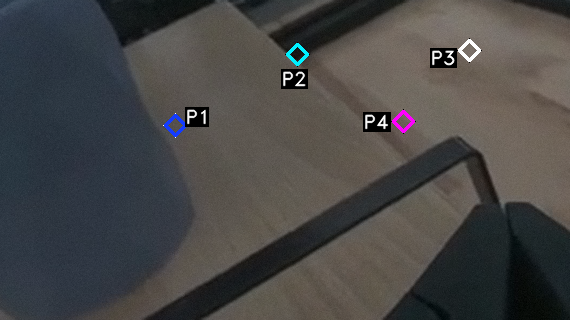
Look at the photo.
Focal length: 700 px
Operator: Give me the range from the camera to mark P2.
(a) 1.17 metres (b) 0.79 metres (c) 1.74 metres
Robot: b
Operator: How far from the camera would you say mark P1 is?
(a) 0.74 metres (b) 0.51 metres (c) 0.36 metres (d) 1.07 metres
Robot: c
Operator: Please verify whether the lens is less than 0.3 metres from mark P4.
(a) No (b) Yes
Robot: a
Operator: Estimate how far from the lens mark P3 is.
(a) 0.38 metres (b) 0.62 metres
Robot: b
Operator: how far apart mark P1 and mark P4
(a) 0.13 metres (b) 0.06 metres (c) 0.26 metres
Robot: c
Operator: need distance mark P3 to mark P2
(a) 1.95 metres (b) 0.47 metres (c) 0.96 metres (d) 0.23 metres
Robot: d
